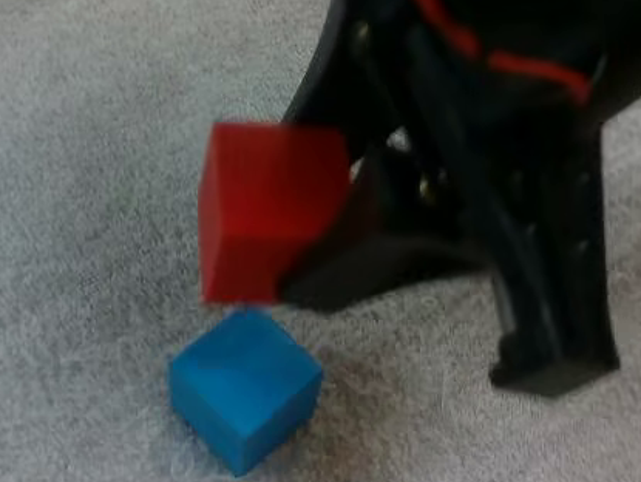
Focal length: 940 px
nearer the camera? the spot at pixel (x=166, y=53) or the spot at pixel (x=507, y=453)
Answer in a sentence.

The spot at pixel (x=507, y=453) is closer to the camera.

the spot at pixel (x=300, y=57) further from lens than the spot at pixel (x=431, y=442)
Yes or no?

Yes

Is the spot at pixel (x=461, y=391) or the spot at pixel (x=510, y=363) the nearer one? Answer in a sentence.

The spot at pixel (x=510, y=363) is in front.

